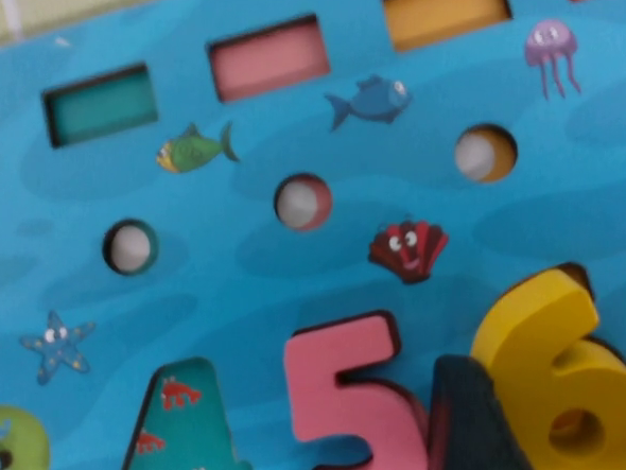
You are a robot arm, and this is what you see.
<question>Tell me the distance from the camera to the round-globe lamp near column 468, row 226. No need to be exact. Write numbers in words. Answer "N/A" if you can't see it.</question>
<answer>N/A</answer>
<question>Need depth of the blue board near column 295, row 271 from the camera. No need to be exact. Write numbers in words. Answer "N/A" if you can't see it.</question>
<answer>five inches</answer>
